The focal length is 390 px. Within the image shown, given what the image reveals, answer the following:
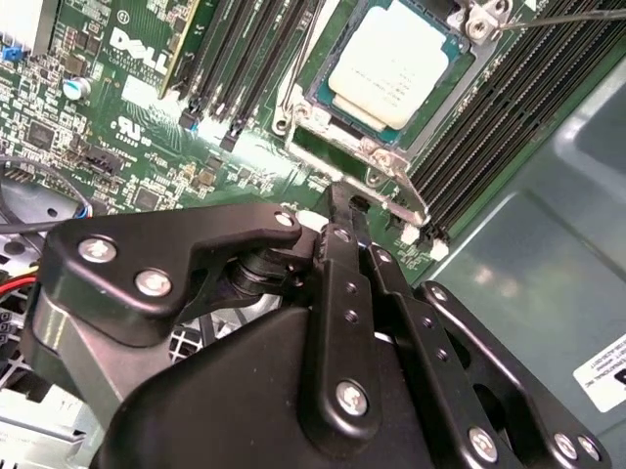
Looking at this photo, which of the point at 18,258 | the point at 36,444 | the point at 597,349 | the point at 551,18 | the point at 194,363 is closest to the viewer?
the point at 194,363

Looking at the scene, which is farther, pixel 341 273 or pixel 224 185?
pixel 224 185

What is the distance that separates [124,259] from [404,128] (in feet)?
0.50

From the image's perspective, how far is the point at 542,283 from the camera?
0.535 ft

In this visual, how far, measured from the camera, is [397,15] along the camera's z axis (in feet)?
0.53

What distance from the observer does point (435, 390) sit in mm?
74

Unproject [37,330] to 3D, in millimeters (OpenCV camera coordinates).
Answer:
(-51, 18, 71)

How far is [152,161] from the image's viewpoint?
20.1cm

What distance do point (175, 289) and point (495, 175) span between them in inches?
7.29

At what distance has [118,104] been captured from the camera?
0.19 m

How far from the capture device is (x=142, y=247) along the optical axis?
74mm

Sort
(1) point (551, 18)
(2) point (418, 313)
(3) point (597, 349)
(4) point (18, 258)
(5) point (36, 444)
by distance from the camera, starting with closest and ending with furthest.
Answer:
(2) point (418, 313) < (3) point (597, 349) < (1) point (551, 18) < (5) point (36, 444) < (4) point (18, 258)

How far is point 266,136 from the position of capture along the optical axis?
7.67 inches

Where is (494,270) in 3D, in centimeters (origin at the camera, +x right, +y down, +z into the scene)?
(9.1, 1.9, 19.1)

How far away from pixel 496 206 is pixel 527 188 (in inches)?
0.75

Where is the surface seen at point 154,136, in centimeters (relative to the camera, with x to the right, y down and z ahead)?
(-7.9, -4.9, 19.4)

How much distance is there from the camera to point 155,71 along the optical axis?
0.586 feet

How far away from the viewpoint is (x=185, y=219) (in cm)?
8.9

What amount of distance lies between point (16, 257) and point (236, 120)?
17.3cm

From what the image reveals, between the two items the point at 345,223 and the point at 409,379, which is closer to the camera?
the point at 409,379

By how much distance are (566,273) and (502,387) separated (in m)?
0.08

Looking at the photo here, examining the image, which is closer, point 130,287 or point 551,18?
point 130,287

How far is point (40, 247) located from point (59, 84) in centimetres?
8.6
